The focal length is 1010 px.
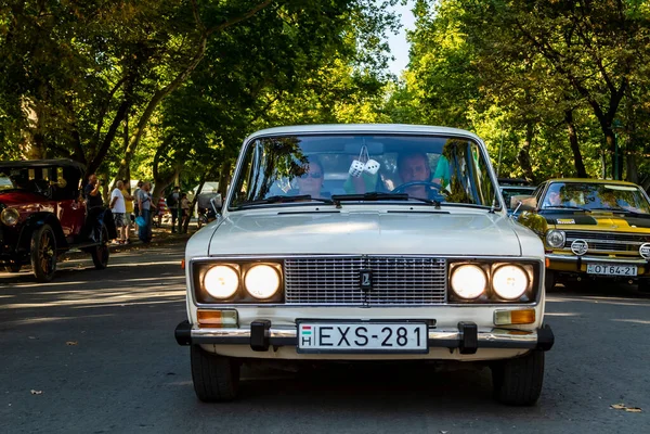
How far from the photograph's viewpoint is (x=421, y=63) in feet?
193

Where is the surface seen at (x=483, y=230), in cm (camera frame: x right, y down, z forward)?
(91, 8, 580)

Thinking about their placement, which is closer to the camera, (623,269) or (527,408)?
(527,408)

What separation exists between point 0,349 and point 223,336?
3.91 meters

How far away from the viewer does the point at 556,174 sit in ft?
175

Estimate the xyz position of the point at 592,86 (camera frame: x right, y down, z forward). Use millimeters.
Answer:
(7640, -3735, 28797)

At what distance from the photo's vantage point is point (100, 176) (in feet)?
141

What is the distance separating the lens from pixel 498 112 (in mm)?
40000

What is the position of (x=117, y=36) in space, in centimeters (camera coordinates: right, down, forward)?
(-478, -416, 2319)

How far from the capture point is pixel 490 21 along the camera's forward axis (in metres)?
29.3

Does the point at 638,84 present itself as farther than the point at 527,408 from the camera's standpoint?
Yes

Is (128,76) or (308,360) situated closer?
(308,360)

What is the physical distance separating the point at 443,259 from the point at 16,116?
51.9ft

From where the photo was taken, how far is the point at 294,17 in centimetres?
2977

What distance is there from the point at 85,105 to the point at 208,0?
14.2 ft

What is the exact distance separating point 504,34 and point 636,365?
22145mm

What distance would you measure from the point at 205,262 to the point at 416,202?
1624 millimetres

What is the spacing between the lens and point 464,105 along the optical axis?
130ft

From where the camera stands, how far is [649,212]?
14.4 meters

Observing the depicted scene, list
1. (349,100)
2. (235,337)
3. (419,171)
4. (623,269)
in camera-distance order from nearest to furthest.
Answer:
(235,337), (419,171), (623,269), (349,100)

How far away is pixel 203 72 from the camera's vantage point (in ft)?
95.7

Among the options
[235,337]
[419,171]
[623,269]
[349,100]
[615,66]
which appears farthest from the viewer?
[349,100]

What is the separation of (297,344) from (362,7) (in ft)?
122
